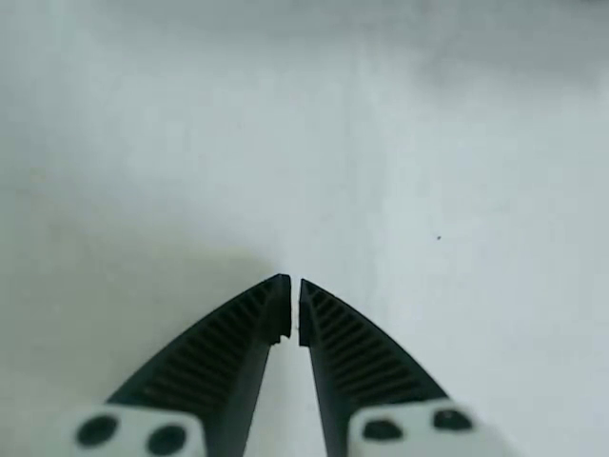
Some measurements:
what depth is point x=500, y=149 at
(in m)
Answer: 0.14 m.
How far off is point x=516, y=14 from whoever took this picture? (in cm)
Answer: 14 cm.
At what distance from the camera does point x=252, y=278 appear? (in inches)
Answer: 5 in.
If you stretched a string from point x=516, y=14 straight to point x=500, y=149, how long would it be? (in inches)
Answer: 2 in.
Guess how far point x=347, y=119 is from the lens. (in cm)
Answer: 14 cm.
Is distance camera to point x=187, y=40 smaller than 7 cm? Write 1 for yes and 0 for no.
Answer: 0
